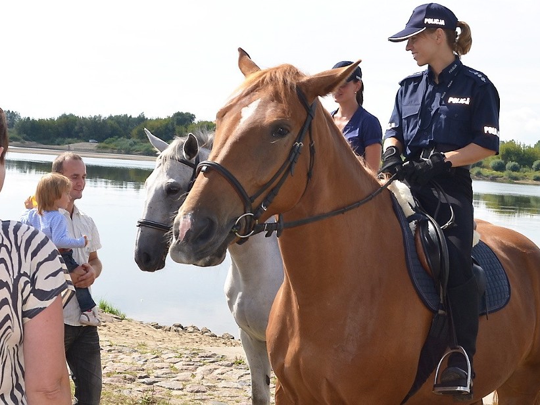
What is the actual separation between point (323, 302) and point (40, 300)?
5.57 feet

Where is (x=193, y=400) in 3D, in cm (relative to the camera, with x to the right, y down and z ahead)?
(-83, 216, 686)

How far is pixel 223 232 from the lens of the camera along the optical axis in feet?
9.40

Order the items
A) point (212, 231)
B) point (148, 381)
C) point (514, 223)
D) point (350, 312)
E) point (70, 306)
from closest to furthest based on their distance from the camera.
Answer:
point (212, 231) < point (350, 312) < point (70, 306) < point (148, 381) < point (514, 223)

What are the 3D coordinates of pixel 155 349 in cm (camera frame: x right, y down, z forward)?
(-169, 217, 927)

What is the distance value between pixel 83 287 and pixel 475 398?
2.83 metres

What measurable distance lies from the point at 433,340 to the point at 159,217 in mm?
2502

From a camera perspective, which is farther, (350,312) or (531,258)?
(531,258)

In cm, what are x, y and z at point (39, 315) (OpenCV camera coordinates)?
(-76, 37, 208)

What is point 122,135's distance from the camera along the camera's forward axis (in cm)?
7118

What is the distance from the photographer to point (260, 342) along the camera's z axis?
17.1 feet

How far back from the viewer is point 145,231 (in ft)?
17.0

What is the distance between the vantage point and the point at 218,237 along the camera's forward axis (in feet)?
9.30

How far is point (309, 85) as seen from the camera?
129 inches

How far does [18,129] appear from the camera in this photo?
79.9 metres

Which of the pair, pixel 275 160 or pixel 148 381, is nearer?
pixel 275 160

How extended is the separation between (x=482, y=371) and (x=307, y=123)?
2.02 meters

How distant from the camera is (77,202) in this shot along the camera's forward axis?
26.0 metres

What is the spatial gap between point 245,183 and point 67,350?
2.64m

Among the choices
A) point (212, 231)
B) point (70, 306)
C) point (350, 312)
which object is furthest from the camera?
point (70, 306)

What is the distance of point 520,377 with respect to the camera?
192 inches

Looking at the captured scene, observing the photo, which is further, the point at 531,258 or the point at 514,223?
the point at 514,223

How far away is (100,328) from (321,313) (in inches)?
314
